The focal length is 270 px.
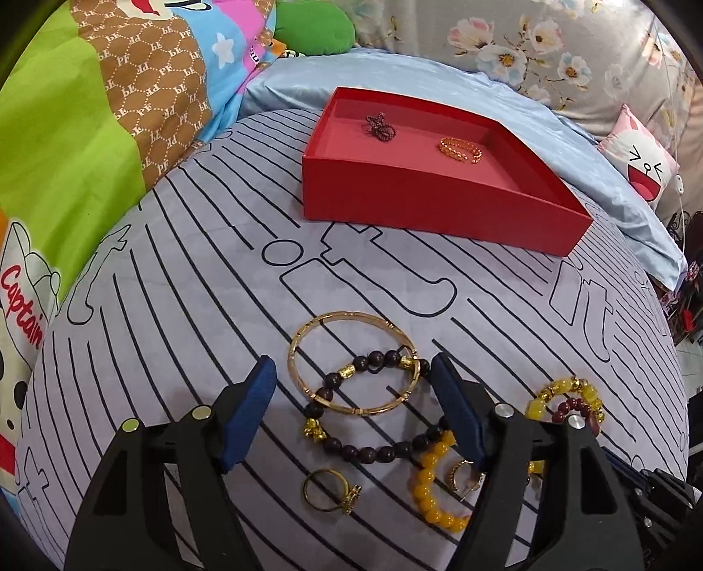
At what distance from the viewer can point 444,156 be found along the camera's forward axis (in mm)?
284

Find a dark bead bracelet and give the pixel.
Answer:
(380, 452)

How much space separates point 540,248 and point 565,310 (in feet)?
0.19

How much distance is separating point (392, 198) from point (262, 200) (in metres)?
0.10

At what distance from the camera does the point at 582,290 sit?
175 mm

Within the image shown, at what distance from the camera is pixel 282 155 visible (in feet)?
0.79

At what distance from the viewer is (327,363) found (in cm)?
12.6

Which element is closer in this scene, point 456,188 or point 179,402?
point 179,402

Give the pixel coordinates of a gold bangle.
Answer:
(352,365)

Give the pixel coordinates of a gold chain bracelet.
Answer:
(459, 149)

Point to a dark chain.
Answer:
[379,125]

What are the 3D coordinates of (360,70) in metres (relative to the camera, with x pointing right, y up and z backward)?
(0.019, 0.471, -0.456)

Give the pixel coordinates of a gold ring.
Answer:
(330, 490)

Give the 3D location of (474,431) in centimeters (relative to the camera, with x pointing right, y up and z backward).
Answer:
(3.7, -4.4, -6.6)

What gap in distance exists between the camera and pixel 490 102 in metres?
0.48

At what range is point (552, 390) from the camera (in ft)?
0.39

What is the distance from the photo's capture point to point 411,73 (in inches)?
21.13

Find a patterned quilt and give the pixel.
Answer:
[88, 132]

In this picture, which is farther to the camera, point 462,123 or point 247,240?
point 462,123

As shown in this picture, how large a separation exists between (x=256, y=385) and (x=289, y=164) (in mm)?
209

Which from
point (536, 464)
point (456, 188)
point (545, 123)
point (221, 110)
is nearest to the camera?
point (536, 464)

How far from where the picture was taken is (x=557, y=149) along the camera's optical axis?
0.36 metres

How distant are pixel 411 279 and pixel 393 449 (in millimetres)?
98
